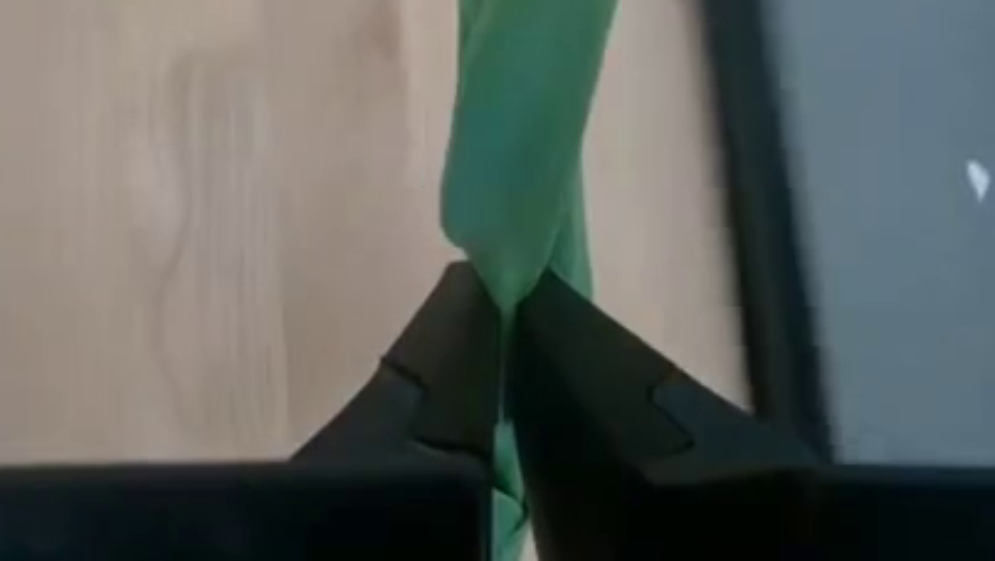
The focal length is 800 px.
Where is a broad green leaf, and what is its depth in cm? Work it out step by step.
Pixel: (549, 8)
Edge pixels: (483, 3), (609, 25)
Size in the image = √((609 − 483)² + (25 − 3)²) = 128 px
True size ≈ 1.5 cm
Depth = focal length × true size / size in the image = 800 × 1.5 / 128 = 9.4 cm
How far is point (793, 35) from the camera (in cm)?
29.8
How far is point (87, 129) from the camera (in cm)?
24.6
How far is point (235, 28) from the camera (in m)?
0.259
